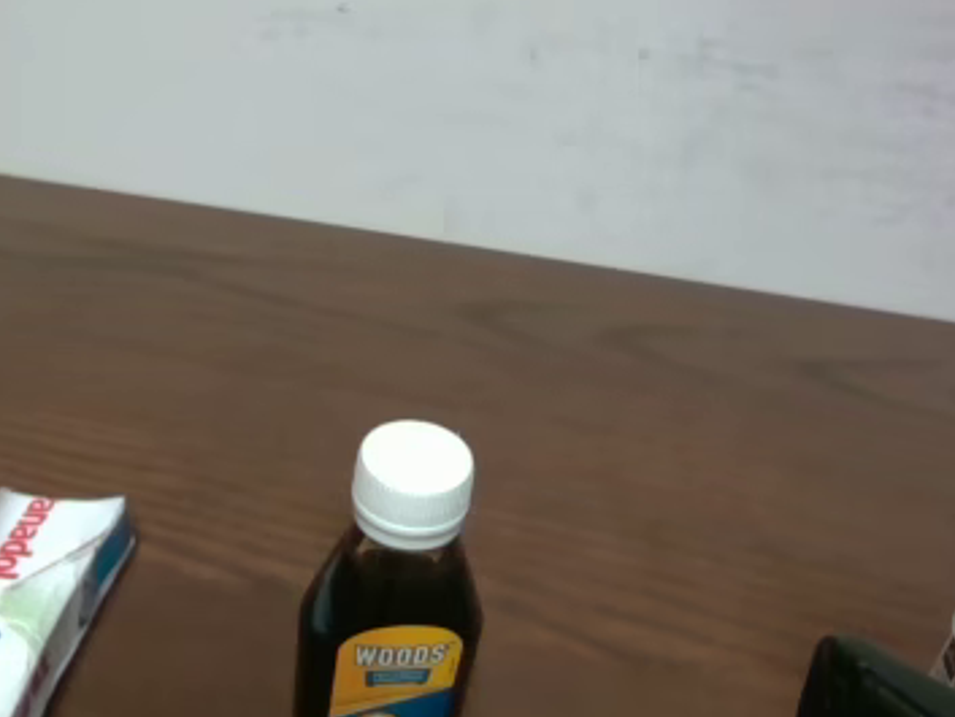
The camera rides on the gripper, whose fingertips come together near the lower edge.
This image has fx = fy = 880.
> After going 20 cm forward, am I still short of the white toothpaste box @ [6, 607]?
no
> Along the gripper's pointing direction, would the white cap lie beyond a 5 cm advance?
yes
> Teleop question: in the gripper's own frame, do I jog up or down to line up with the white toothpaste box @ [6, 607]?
down
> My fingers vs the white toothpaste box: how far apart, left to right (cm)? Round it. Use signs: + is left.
11
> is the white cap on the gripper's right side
yes
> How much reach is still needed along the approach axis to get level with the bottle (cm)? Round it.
11
